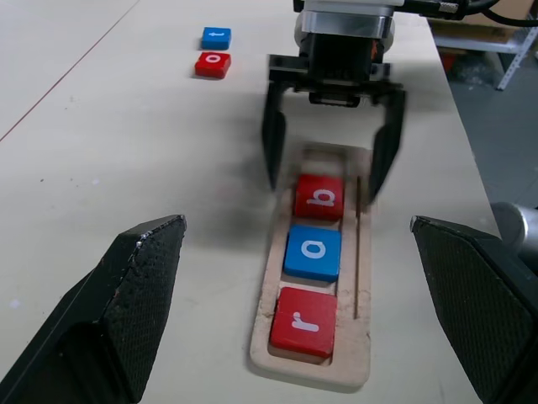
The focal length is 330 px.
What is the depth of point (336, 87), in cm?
21.3
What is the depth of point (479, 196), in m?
0.241
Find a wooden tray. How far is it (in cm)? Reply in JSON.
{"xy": [346, 368], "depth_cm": 16.3}
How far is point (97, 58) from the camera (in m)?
0.359
